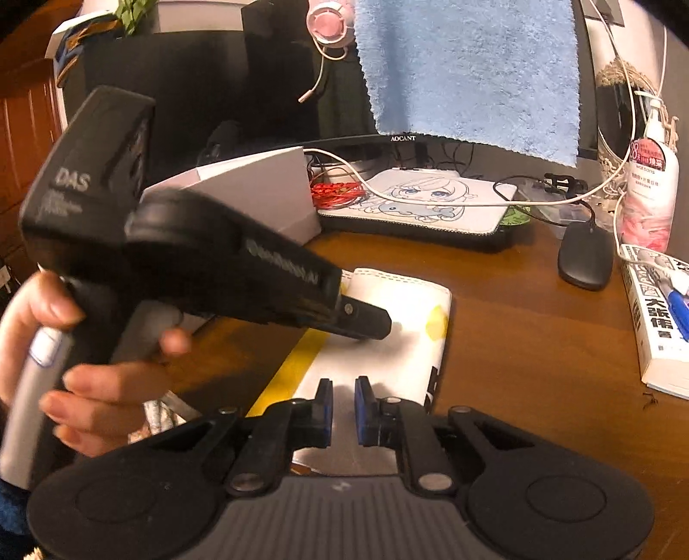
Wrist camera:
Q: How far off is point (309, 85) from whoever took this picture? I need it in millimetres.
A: 450mm
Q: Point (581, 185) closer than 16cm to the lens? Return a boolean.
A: false
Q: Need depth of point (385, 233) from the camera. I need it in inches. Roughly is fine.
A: 14in
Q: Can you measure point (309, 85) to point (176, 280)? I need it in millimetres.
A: 513mm
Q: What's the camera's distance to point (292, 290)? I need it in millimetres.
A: 121mm
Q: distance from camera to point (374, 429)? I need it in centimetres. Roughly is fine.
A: 9cm
